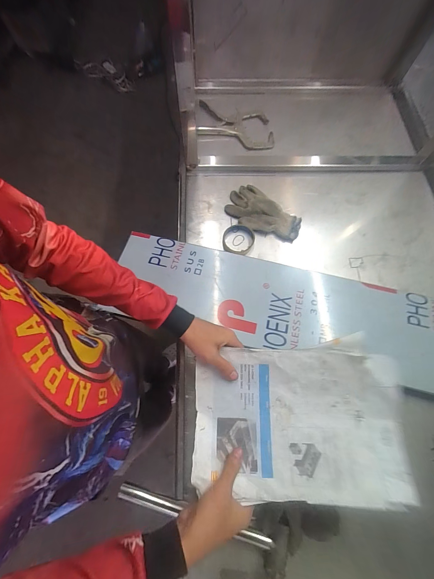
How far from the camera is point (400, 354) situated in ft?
1.712

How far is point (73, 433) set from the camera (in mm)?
231

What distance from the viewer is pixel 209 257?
601 millimetres

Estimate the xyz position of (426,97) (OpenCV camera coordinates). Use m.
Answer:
(0.872, -0.800, 1.010)

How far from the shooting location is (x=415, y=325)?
0.543m

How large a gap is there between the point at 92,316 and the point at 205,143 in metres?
0.679

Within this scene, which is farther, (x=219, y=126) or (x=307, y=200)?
(x=219, y=126)

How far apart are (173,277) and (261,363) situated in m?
0.292

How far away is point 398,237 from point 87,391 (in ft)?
2.572

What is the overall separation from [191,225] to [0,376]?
0.538 m

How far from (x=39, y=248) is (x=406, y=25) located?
1.165m

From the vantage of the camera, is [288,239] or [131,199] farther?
[131,199]

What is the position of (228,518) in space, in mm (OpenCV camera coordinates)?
(15, 301, 318)

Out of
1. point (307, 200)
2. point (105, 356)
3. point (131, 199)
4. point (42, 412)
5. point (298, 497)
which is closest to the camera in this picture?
point (42, 412)

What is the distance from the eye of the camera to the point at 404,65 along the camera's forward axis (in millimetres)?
772

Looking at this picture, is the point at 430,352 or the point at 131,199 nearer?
the point at 430,352

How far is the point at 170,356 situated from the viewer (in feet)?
4.168

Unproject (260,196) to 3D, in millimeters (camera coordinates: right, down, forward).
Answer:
(120, -254, 662)

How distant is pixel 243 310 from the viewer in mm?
551

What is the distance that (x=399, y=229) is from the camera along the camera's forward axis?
0.664 meters

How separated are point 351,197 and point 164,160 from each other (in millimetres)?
1487

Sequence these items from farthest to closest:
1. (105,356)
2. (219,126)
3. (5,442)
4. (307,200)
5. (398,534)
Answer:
(219,126), (307,200), (398,534), (105,356), (5,442)

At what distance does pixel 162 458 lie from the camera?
1159 millimetres
